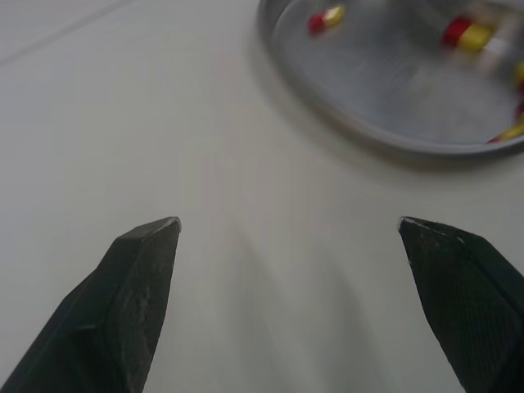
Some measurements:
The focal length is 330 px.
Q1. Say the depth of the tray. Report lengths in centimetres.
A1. Somewhere near 19.1 cm.

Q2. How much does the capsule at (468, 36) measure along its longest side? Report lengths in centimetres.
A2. About 2.3 cm.

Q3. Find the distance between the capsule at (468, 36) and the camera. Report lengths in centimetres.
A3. I'd estimate 17.8 cm.

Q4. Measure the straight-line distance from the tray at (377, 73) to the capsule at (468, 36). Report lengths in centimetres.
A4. Approximately 5.0 cm.

